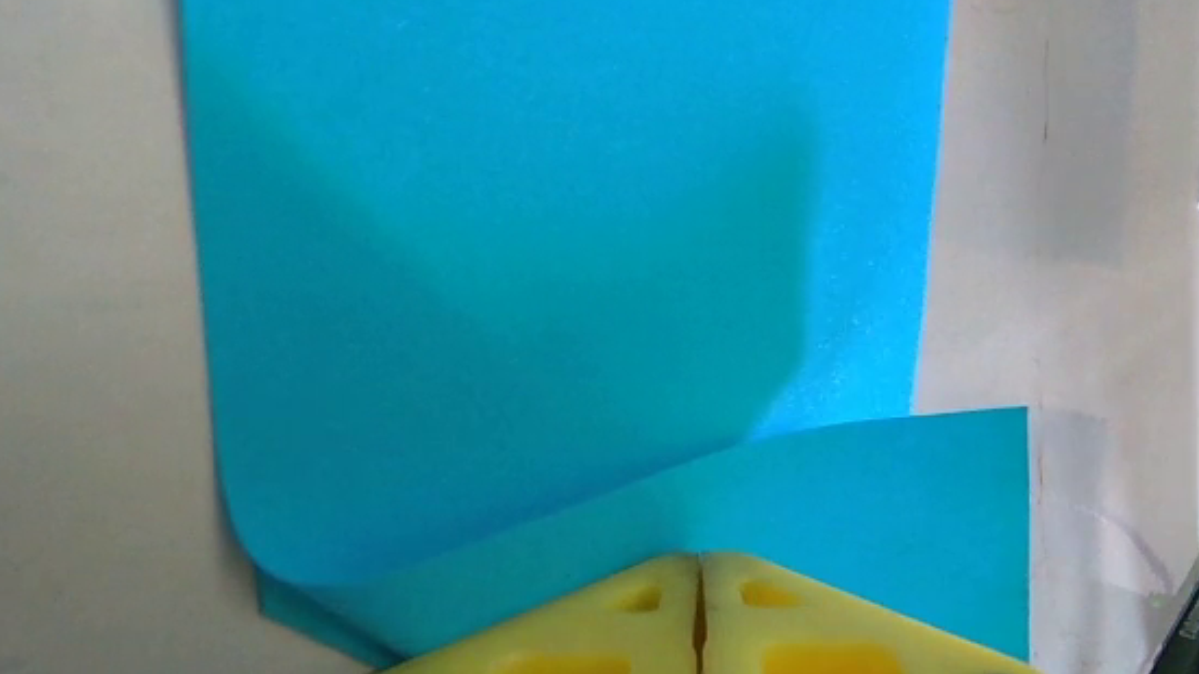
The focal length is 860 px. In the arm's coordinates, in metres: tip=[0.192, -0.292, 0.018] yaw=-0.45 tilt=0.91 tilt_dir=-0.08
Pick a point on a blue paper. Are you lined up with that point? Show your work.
Blue paper: at (564, 44)
Going straight down, the gripper lands at: (663, 580)
Offset right in the image ~ -0.014 m
Offset up in the image ~ 0.058 m
Image right, in the arm's axes = (cos(yaw), sin(yaw)) = (cos(-0.45), sin(-0.45)) = (0.900, -0.435)
Image up, in the arm's axes = (-sin(yaw), cos(yaw)) = (0.435, 0.900)
Move = offset right * image right + offset up * image up = -0.014 * (0.900, -0.435) + 0.058 * (0.435, 0.900) = (0.013, 0.058) m
New position = tip + move = (0.192, -0.292) + (0.013, 0.058) = (0.205, -0.234) m
Distance to move = sqrt(0.013**2 + 0.058**2) = 0.059 m
Lined up (within 0.02 m)? 0.059 >= 0.02, so no
